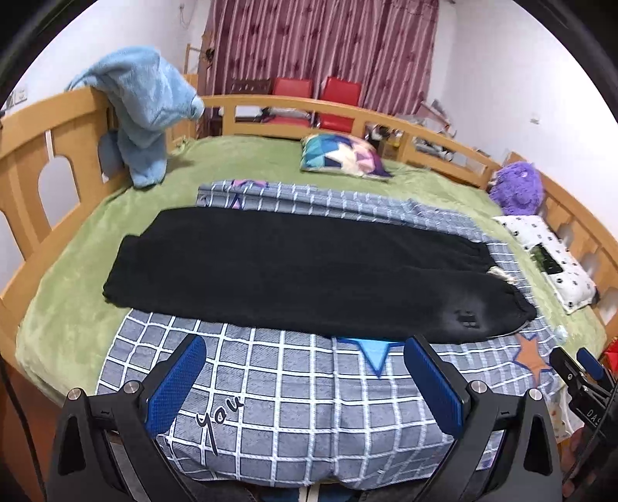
The distance from the camera to the grey checked blanket seen at x=293, y=405 is 25.9 centimeters.
The distance between the lens and point x=174, y=342 is 29.0 centimeters.
Seen from the camera, point x=181, y=98 lies at a depth of 54.6 centimeters.
Going straight from the grey checked blanket seen at x=293, y=405 to the blue plush seen at x=142, y=108 covers 77.6 centimeters.
The distance of point x=481, y=235 from point x=457, y=407 is about 81.7 centimeters.
The distance from the camera to the blue plush seen at x=142, y=108 is 43.2 centimeters.
Looking through the camera, point x=457, y=407 is about 6.2 centimeters away.
